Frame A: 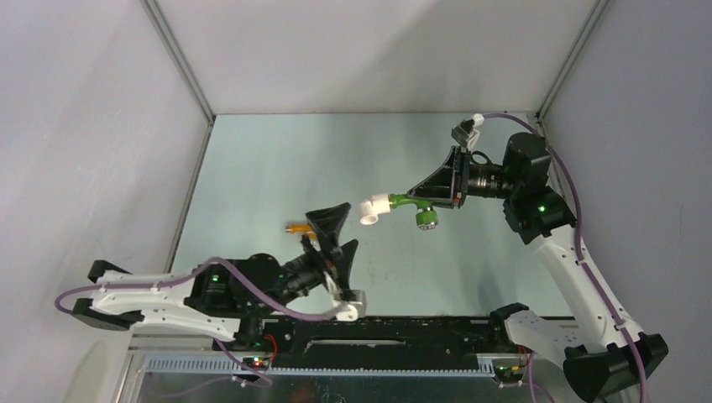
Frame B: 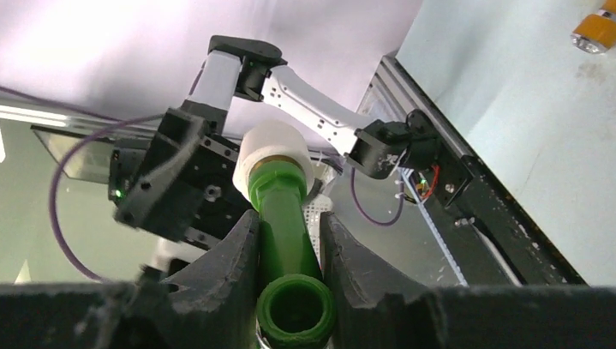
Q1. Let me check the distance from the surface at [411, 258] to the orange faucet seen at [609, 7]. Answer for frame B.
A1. Roughly 44.2 centimetres in a straight line.

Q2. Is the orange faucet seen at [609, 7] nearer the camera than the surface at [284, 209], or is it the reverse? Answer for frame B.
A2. The surface at [284, 209] is nearer the lens.

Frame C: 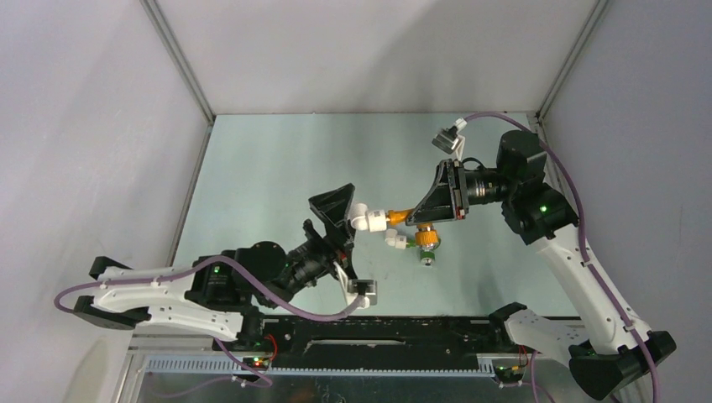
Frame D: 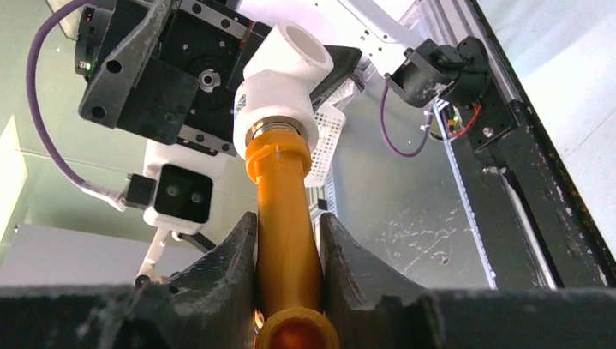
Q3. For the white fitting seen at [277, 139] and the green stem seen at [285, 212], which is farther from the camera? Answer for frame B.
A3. The white fitting is further.

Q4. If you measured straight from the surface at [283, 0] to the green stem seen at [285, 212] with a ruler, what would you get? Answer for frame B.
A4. Around 68.9 centimetres.

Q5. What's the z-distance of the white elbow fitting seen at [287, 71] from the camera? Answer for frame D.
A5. The white elbow fitting seen at [287, 71] sits about 17.1 centimetres away.

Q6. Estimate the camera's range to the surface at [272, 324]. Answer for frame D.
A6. The surface at [272, 324] sits about 8.9 centimetres away.

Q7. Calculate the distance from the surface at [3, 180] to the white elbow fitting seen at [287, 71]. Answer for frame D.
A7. That's roughly 186.1 centimetres.

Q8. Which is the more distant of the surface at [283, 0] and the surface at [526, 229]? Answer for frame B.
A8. The more distant is the surface at [283, 0].

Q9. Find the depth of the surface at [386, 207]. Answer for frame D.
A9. The surface at [386, 207] sits about 72.7 centimetres away.

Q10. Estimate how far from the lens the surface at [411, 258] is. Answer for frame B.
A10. Approximately 66.2 centimetres.

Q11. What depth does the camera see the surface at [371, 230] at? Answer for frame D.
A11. It's roughly 75.5 centimetres from the lens.

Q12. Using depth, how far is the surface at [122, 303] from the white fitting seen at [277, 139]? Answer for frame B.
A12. My estimate is 14.7 centimetres.

